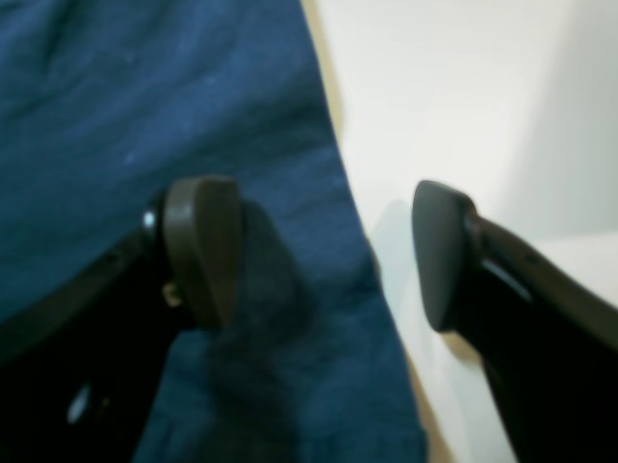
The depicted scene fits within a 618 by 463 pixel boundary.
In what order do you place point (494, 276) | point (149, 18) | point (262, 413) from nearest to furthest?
1. point (494, 276)
2. point (262, 413)
3. point (149, 18)

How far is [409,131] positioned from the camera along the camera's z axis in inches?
4.60

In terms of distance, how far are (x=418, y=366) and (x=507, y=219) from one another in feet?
0.181

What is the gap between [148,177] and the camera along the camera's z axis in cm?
11.1

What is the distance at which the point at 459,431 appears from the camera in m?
0.106

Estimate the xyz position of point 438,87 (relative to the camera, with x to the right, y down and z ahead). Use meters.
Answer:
(0.044, -0.049, 0.119)

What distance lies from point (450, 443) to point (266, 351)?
6.3cm

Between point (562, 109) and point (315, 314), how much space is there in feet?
0.356

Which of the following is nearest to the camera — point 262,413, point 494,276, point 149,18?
point 494,276

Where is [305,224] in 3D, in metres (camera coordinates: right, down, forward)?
(-0.001, -0.002, 0.102)

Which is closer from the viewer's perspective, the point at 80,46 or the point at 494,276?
the point at 494,276

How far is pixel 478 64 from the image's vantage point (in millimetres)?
120

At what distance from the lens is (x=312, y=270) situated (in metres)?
0.100

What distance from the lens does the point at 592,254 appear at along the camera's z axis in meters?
0.112

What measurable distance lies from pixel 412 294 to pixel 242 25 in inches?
4.22

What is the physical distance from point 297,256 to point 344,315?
0.021 meters

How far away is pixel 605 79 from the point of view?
4.72 inches

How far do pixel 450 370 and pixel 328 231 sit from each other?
0.057m

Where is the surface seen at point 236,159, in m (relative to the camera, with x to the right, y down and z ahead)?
(-0.022, -0.022, 0.110)

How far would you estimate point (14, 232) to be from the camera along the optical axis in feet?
0.365

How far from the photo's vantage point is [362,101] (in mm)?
118

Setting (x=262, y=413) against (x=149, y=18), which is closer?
(x=262, y=413)

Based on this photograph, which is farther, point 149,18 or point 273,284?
point 149,18
